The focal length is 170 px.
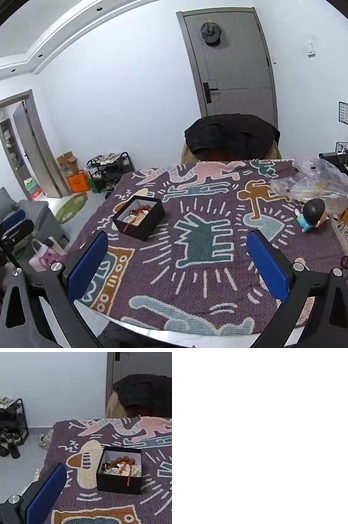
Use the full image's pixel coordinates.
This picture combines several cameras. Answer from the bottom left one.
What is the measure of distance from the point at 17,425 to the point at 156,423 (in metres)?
1.643

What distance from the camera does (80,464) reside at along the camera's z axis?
0.494 meters

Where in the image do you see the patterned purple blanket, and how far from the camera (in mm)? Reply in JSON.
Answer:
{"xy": [161, 497], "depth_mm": 357}

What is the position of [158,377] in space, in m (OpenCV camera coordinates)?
(0.419, -0.356, 0.868)

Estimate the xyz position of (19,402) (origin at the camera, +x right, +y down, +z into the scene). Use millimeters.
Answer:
(-824, -391, 1891)

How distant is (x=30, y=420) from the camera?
207.3 cm

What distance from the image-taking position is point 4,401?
1757 millimetres

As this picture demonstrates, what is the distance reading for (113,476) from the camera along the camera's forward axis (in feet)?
1.197

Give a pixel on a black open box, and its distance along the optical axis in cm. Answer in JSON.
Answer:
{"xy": [119, 474], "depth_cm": 39.3}

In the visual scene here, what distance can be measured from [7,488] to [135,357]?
188.6 cm

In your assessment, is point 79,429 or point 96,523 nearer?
point 96,523

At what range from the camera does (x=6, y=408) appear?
1750mm

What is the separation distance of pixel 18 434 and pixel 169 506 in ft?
6.204

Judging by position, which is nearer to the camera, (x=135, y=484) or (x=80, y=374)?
(x=135, y=484)

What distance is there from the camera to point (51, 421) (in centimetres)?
208.0

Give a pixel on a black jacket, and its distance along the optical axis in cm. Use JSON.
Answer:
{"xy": [156, 394], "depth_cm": 83.5}

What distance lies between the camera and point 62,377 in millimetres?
1798

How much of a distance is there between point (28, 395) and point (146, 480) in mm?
1822

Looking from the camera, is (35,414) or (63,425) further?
(35,414)

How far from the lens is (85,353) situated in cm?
165.9
